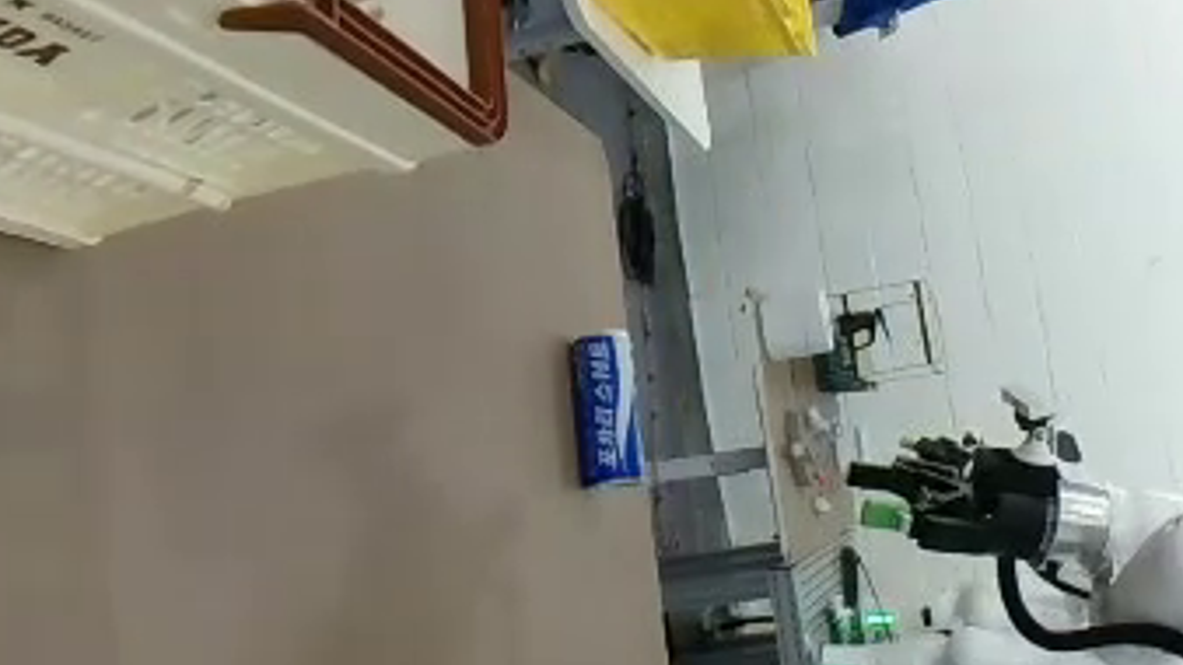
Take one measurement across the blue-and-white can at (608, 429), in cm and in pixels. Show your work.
Physical span: about 13.5 cm
Opposite edges: (598, 332), (614, 485)
Apparent span = sqrt((614 - 598)^2 + (485 - 332)^2) = 154 px
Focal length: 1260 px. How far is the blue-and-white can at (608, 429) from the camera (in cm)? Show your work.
Depth = focal length * physical span / apparent span = 1260 * 13.5 / 154 = 110.5 cm
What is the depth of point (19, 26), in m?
0.285
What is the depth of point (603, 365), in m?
1.096
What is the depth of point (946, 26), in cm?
475.5
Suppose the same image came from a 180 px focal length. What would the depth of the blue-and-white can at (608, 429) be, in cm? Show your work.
Depth = focal length * physical span / apparent span = 180 * 13.5 / 154 = 15.8 cm
